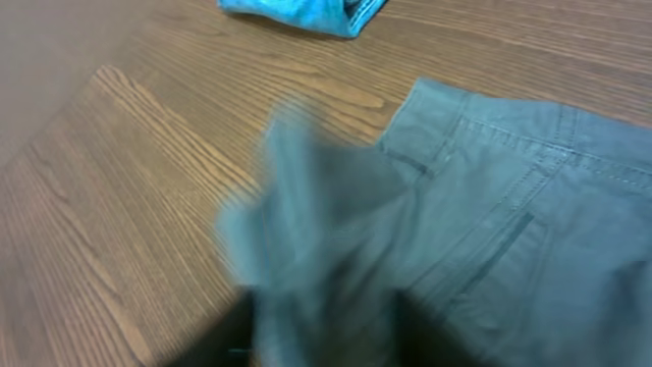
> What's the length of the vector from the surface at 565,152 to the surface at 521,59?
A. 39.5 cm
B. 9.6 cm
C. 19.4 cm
B
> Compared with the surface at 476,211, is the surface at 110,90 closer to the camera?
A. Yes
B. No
B
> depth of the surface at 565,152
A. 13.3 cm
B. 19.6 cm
B
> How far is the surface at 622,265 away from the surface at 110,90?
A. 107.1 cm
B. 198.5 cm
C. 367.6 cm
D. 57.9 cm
D
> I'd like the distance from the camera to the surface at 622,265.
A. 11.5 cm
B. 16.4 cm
B
